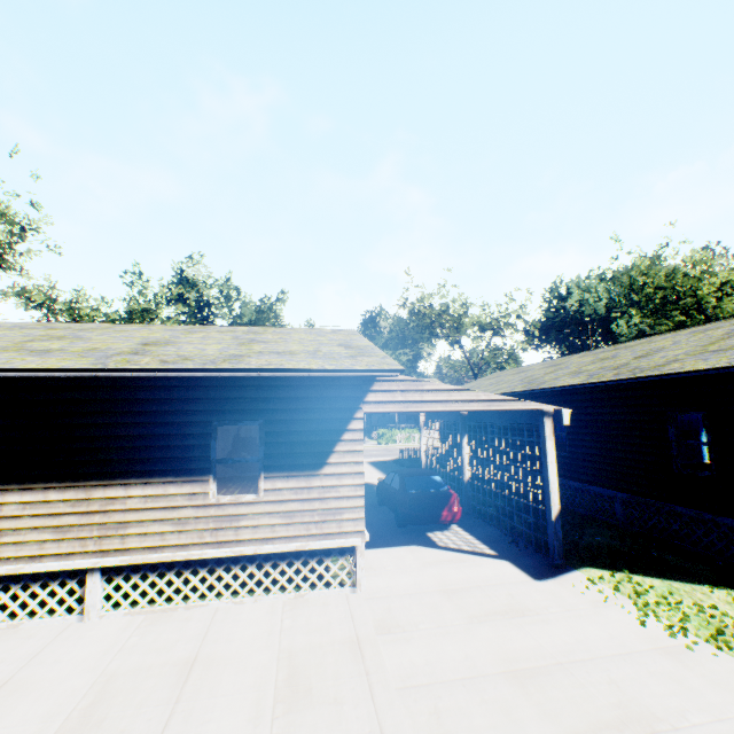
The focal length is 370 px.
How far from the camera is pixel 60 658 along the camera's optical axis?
5.66 meters

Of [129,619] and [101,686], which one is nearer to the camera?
[101,686]

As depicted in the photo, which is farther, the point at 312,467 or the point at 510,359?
the point at 510,359

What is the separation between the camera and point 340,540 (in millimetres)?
7539

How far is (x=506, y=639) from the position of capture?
19.4 feet

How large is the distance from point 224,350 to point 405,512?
7199 mm

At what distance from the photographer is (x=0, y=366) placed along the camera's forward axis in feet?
19.4

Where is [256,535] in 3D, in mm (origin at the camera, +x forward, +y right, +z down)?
(7359, -2219, 3369)

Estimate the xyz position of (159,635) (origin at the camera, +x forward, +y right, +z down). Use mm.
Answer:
(6203, -3499, 4546)

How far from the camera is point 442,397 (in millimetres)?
8422

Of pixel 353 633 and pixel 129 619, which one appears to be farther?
pixel 129 619

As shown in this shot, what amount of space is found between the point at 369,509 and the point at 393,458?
636 inches

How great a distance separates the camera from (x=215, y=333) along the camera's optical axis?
11.1 m

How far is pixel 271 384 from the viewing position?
25.6 ft

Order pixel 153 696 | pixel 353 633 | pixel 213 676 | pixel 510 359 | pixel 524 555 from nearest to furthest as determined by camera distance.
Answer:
pixel 153 696, pixel 213 676, pixel 353 633, pixel 524 555, pixel 510 359

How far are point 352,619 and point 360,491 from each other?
2.26m

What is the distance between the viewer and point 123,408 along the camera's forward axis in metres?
7.24

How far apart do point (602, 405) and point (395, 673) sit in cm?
1064

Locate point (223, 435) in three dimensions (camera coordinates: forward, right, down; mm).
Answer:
(16844, -6606, 3132)

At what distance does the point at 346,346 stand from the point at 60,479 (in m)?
6.38

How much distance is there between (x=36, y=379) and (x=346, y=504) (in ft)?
21.4

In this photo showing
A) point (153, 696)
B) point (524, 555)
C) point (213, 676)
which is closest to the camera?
point (153, 696)

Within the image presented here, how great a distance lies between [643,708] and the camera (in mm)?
4496
